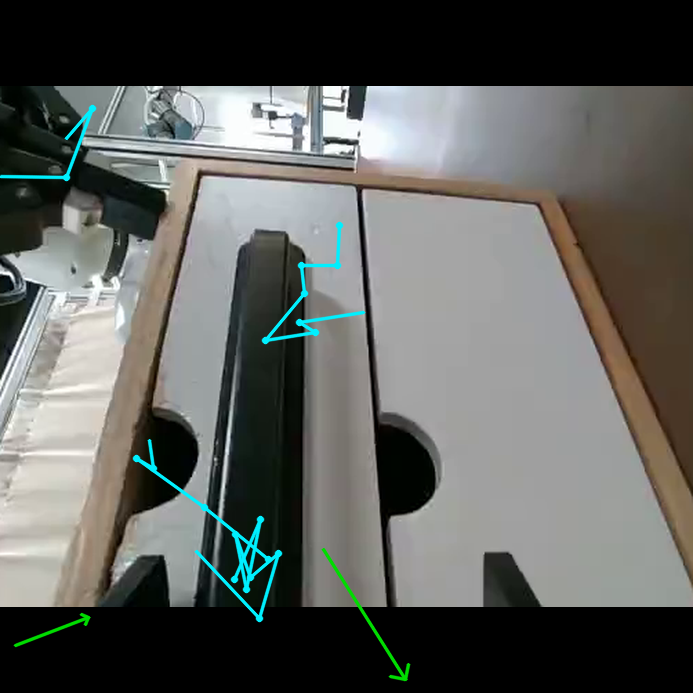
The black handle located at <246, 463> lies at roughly 14.6 cm from the camera.
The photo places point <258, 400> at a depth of 16.1 cm.
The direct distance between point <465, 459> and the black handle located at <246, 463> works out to 8.4 cm.
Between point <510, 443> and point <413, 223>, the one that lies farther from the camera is point <413, 223>.
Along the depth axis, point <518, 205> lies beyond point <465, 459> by 10.9 cm.
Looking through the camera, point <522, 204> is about 30.1 cm away.
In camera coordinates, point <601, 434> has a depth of 20.4 cm.
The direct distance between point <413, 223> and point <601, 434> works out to 13.8 cm.
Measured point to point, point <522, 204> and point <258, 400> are 21.1 cm apart.
